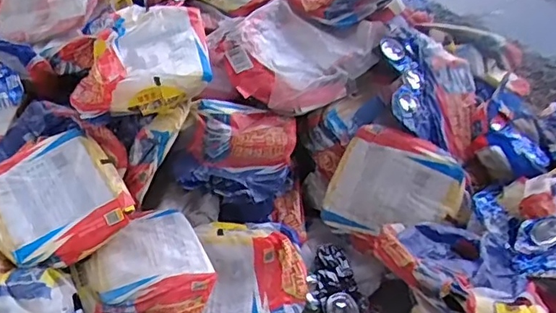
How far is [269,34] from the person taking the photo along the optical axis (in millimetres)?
1203

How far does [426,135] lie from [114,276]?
0.66m

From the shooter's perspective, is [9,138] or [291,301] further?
[9,138]

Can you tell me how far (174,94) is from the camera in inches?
40.30

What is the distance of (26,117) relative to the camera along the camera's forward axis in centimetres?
108.1

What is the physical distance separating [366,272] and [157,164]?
1.487 ft

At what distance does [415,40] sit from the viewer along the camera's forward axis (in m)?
1.18

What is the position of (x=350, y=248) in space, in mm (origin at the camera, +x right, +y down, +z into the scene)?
(139, 181, 1068)

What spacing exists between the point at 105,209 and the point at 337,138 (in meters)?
0.48

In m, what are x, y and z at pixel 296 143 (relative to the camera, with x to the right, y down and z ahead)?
(0.035, -0.026, 1.103)

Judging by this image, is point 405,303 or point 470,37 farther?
point 470,37

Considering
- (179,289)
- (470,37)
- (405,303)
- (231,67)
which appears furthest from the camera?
(470,37)

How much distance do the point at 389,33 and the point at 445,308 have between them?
1.959ft

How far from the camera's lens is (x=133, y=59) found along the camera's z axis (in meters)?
1.04

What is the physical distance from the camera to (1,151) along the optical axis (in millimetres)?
1054

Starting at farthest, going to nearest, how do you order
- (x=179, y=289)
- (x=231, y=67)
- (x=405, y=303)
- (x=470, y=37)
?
(x=470, y=37) > (x=231, y=67) > (x=405, y=303) > (x=179, y=289)

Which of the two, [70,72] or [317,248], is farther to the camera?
[70,72]

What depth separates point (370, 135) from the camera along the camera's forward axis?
3.580 feet

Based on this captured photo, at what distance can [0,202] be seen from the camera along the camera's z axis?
92.8cm

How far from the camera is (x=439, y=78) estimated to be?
1167 millimetres

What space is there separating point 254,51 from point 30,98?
52.6 centimetres

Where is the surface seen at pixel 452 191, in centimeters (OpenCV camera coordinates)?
(32.6, 6.9, 106.3)

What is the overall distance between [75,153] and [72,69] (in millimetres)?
282
